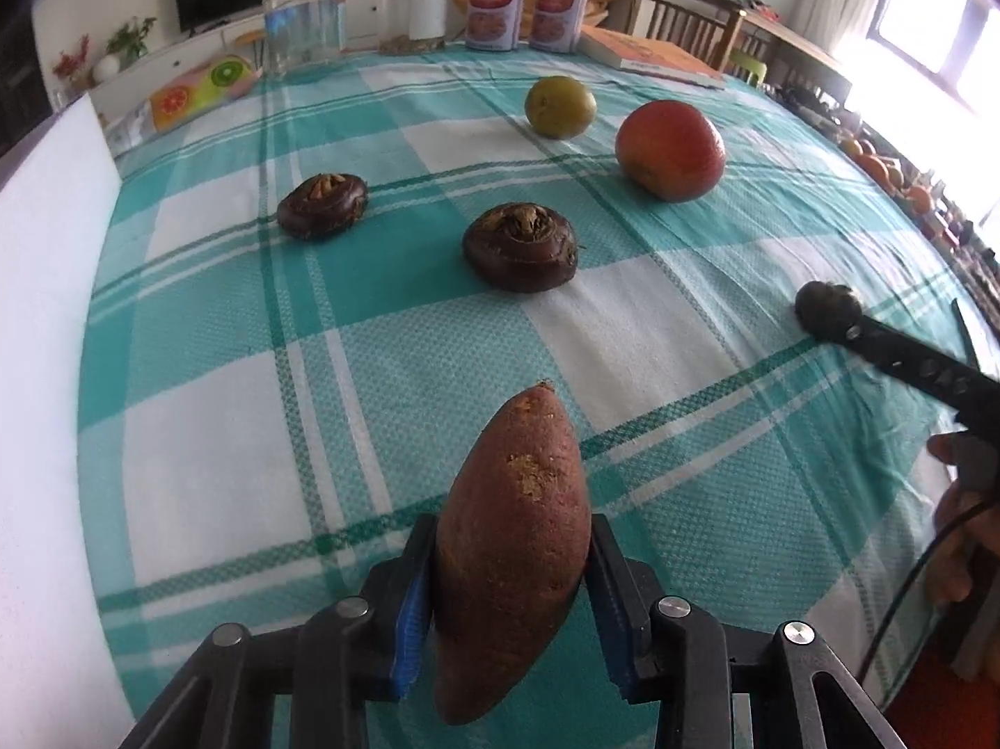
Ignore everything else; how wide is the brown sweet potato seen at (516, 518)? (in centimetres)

3.4 centimetres

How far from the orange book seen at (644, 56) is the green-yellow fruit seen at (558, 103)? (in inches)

13.3 inches

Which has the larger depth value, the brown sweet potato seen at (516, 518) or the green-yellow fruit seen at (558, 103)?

the green-yellow fruit

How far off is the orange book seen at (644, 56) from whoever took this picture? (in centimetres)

39.1 centimetres

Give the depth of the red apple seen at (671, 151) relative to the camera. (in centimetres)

19.3 centimetres

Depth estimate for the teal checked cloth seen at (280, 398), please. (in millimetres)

141 millimetres

